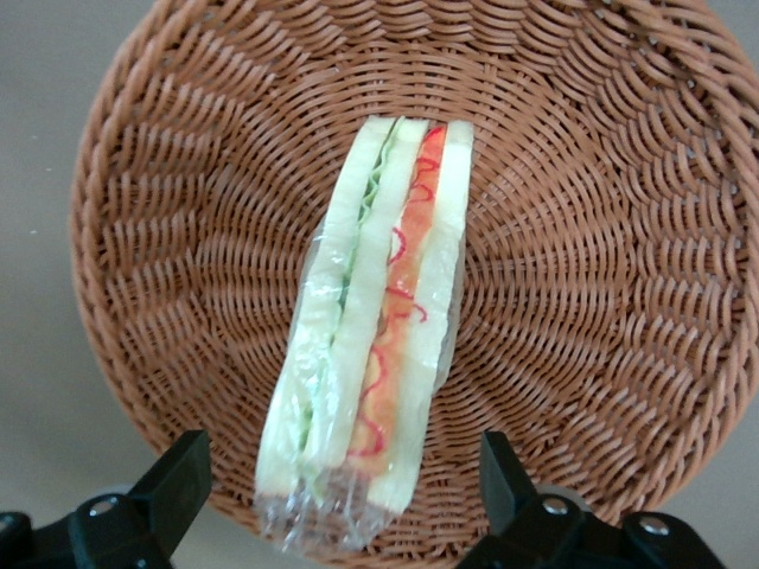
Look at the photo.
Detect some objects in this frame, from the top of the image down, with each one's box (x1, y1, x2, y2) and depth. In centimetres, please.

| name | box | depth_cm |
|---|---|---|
| brown wicker basket | [72, 0, 759, 568] | 22.4 |
| wrapped sandwich | [255, 116, 473, 551] | 14.7 |

